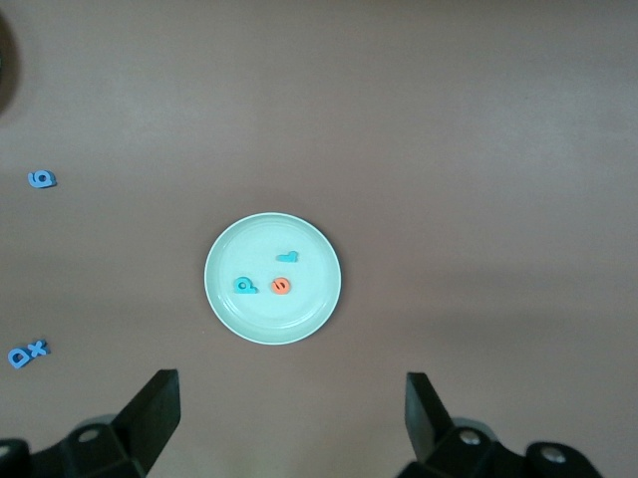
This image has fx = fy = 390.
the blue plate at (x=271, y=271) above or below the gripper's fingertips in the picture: above
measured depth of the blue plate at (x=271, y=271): 57.7 centimeters
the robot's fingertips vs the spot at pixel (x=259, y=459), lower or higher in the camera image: higher
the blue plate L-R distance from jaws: 6.0 centimeters left
